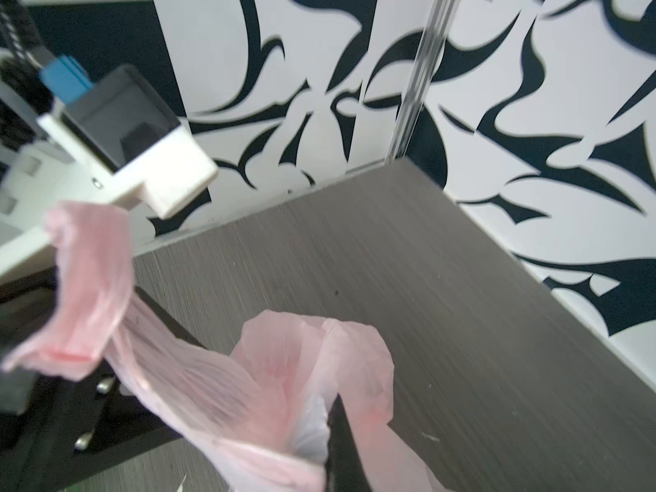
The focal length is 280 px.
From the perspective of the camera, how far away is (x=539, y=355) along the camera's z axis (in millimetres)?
421

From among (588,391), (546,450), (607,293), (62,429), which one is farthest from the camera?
(607,293)

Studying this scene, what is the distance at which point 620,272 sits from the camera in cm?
43.0

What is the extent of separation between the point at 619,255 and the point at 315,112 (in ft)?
1.79

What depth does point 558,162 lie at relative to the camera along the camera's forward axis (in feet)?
1.48

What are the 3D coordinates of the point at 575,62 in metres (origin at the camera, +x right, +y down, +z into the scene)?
(0.349, -0.242, 0.393)

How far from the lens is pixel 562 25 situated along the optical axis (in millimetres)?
391

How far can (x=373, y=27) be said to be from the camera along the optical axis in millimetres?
481

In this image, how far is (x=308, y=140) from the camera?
0.57m

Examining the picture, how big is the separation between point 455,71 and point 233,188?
1.588 ft

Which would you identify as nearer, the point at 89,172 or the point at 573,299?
the point at 89,172

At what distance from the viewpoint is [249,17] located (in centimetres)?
37.7

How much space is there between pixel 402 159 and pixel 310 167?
0.23m

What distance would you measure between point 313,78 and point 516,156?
0.39 m

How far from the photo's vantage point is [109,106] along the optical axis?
9.6 cm

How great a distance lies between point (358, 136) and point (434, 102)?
17.5 cm

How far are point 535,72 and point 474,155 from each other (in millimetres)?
155

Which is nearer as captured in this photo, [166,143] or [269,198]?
[166,143]

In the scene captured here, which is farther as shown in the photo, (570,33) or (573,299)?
(573,299)

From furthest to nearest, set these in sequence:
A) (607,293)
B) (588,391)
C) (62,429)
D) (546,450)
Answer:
(607,293) → (588,391) → (546,450) → (62,429)

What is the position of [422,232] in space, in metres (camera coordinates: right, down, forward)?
(0.183, -0.024, 0.540)

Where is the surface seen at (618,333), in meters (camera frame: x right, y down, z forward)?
(0.476, 0.135, 0.454)

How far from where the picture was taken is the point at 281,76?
454 mm
